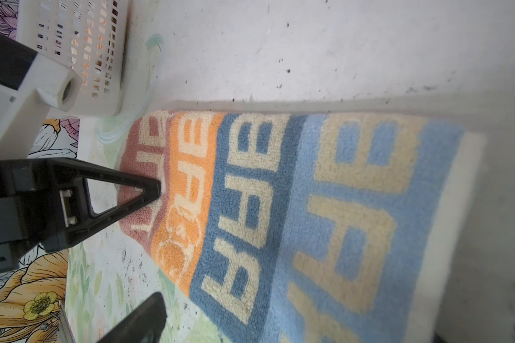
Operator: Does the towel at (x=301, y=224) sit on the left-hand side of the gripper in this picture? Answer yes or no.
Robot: No
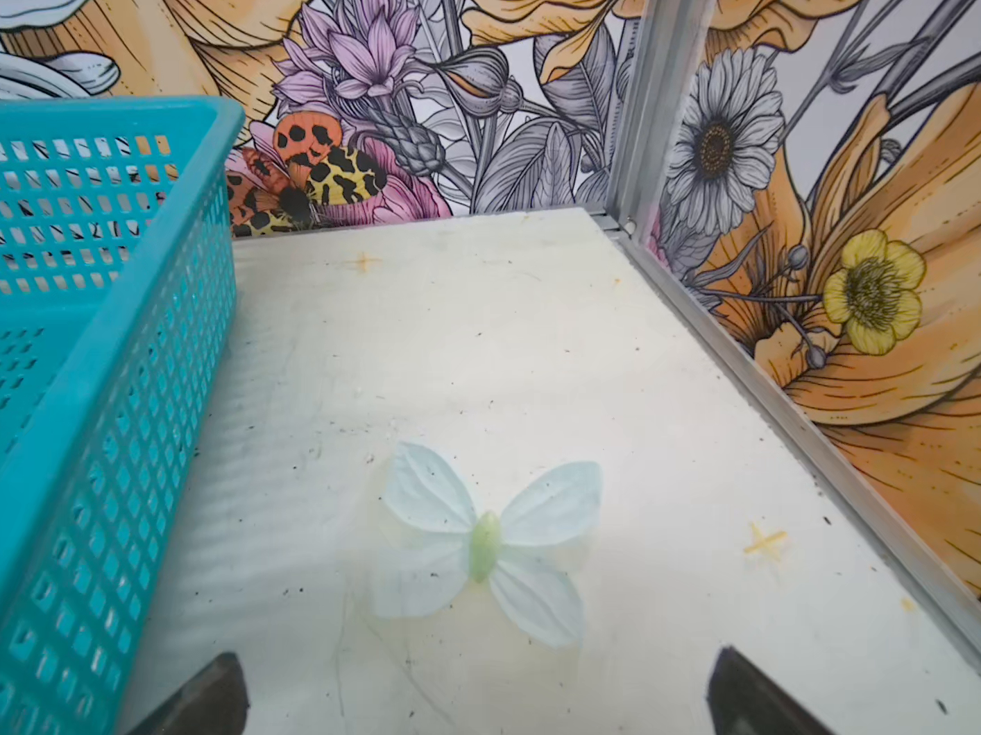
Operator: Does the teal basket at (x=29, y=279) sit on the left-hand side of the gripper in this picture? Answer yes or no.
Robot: Yes
